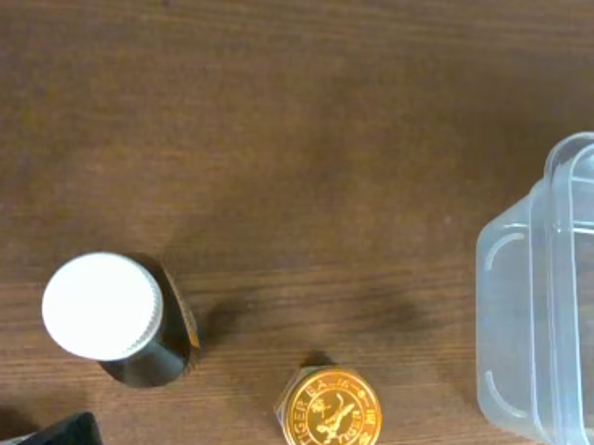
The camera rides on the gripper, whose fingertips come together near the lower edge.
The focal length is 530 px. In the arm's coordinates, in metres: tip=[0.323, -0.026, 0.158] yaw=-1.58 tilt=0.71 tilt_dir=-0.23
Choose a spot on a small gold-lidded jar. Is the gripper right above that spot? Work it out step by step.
Small gold-lidded jar: at (326, 411)
Where the gripper would land: (302, 407)
Offset right in the picture ≈ 0.009 m
Offset up in the picture ≈ -0.001 m
Picture right, in the arm's axes = (cos(yaw), sin(yaw)) = (cos(-1.58), sin(-1.58)) = (-0.009, -1.000)
Picture up, in the arm's axes = (-sin(yaw), cos(yaw)) = (1.000, -0.009)
Move = offset right × picture right + offset up × picture up = 0.009 × (-0.009, -1.000) + (-0.001) × (1.000, -0.009) = (-0.001, -0.009) m
Target = tip + move = (0.323, -0.026) + (-0.001, -0.009) = (0.322, -0.035) m
Length of the move = √((-0.001)² + (-0.009)²) = 0.009 m
Lined up (within 0.02 m)? 0.009 < 0.02, so yes
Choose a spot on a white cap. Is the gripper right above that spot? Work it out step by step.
White cap: at (104, 298)
Where the gripper would land: (302, 407)
Offset right in the picture ≈ -0.062 m
Offset up in the picture ≈ 0.032 m
Picture right, in the arm's axes = (cos(yaw), sin(yaw)) = (cos(-1.58), sin(-1.58)) = (-0.009, -1.000)
Picture up, in the arm's axes = (-sin(yaw), cos(yaw)) = (1.000, -0.009)
Move = offset right × picture right + offset up × picture up = -0.062 × (-0.009, -1.000) + 0.032 × (1.000, -0.009) = (0.033, 0.062) m
Target = tip + move = (0.323, -0.026) + (0.033, 0.062) = (0.356, 0.036) m
Length of the move = √(0.033² + 0.062²) = 0.070 m
Lined up (within 0.02 m)? 0.070 ≥ 0.02, so no
